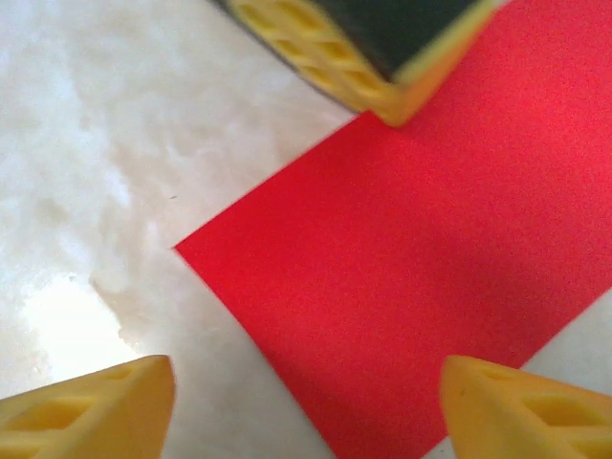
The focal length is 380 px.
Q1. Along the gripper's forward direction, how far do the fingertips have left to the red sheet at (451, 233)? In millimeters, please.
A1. The gripper's remaining advance to be level with the red sheet at (451, 233) is 48 mm.

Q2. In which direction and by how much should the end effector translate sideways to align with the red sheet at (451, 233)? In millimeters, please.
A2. Relative to the jaws, the side-to-side position of the red sheet at (451, 233) is 50 mm right.

